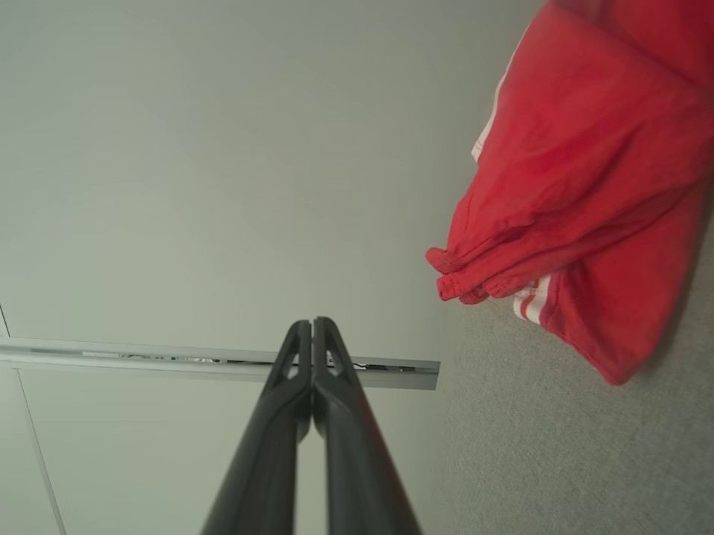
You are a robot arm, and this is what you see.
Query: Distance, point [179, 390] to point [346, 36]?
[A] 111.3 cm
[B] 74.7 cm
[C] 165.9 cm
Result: [B]
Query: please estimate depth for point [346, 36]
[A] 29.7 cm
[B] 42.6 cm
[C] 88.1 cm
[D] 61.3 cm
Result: [D]
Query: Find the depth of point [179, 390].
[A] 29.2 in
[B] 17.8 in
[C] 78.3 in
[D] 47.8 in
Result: [A]
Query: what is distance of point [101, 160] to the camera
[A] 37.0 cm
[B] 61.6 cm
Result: [B]
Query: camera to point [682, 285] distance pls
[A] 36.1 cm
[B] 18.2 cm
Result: [B]
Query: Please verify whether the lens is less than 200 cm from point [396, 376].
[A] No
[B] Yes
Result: [B]
